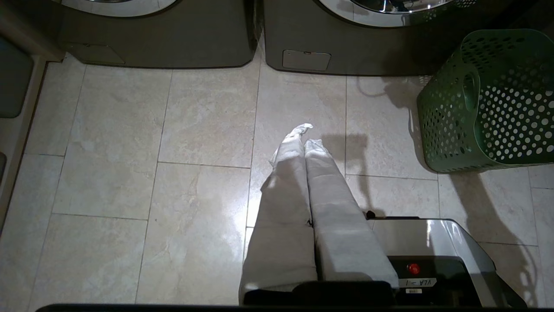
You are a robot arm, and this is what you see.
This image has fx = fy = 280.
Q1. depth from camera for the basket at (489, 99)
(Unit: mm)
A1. It's roughly 1002mm from the lens.

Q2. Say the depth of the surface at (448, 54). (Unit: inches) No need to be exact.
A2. It's about 38in away.

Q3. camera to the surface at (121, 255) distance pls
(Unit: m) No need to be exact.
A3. Somewhere near 0.96m.

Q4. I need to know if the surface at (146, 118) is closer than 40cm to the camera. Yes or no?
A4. no

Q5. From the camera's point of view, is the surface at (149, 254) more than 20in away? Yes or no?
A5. yes

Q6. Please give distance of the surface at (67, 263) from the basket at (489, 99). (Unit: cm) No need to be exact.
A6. It's about 159cm.

